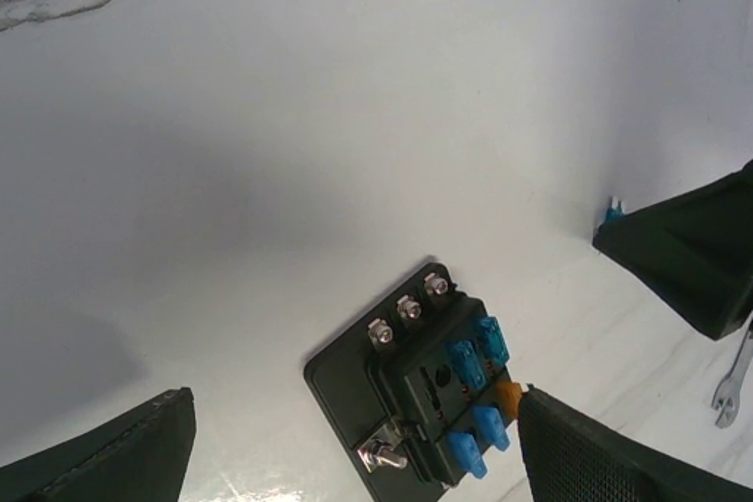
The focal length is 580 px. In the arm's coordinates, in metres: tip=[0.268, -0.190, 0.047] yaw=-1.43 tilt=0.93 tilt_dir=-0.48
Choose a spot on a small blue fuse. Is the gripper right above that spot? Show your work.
Small blue fuse: pixel (488, 328)
Spot straight below the gripper: (250, 366)
Gap right in the image ≈ 0.076 m
Gap up in the image ≈ 0.008 m
Image right, in the arm's axes = (cos(yaw), sin(yaw)) = (cos(-1.43), sin(-1.43)) = (0.140, -0.990)
Image up, in the arm's axes = (-sin(yaw), cos(yaw)) = (0.990, 0.140)
Move = gap right · image right + gap up · image up = 0.076 · (0.140, -0.990) + 0.008 · (0.990, 0.140) = (0.019, -0.074) m
New position = tip + move = (0.268, -0.190) + (0.019, -0.074) = (0.287, -0.264) m
Distance to move = √(0.019² + (-0.074)²) = 0.076 m
Lined up (within 0.02 m)? 0.076 ≥ 0.02, so no
